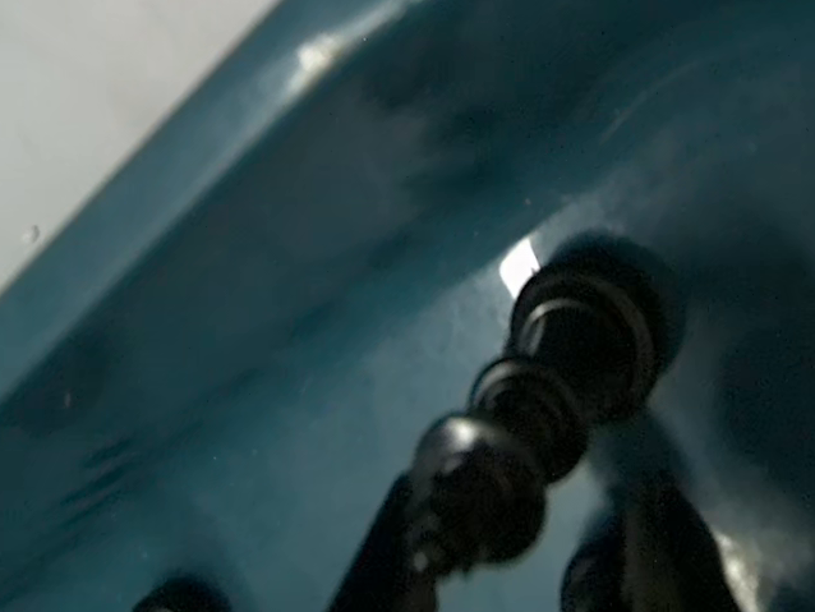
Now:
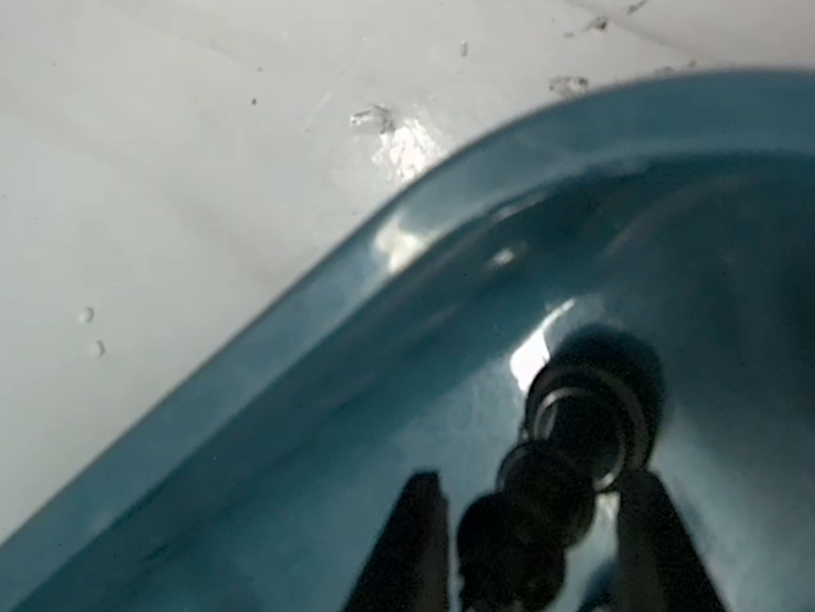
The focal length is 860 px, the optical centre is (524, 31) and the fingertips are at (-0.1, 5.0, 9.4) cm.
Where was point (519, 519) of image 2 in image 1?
[497, 450]
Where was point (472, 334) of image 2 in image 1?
[448, 238]
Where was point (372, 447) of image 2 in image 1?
[340, 374]
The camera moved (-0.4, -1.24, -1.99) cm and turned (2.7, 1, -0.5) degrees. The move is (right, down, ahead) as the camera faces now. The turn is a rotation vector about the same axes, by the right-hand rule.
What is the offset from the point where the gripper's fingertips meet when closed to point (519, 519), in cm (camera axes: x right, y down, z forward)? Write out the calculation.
In image 1: (497, 450)
Lens distortion: small
With the camera's turn undone = (497, 450) rotated by (-2.7, -1, 0.5) degrees = (477, 501)
Shift in x = 477 - 519 = -42 px
Pixels from centre = 477 - 524 = -47 px
Depth = (focal length · move right - pixels from centre · move ahead) / shift = (860 · (-0.4) - (-47) · (-1.99)) / (-42) = (-344 - 93.53) / (-42) = -437.53 / (-42) = 10.4 cm
Right of the camera ≈ 0.0 cm
Down from the camera ≈ 5.5 cm
Offset = (right, down, depth) - fingertips = (0.0, 5.5, 10.4) - (-0.1, 5.0, 9.4) = (0.1, 0.5, 1.0) cm
Between the fingers? maybe
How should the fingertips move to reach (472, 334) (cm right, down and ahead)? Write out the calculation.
In image 1: (448, 238)
Lens distortion: small, but non-square pixels can throw off triangulation
Estimated depth ≈ 13.1 cm
Right of the camera ≈ -0.8 cm
Down from the camera ≈ 4.3 cm
Offset = (right, down, depth) - fingertips = (-0.8, 4.3, 13.1) - (-0.1, 5.0, 9.4) = (-0.7, -0.7, 3.7) cm
Between the fingers? no
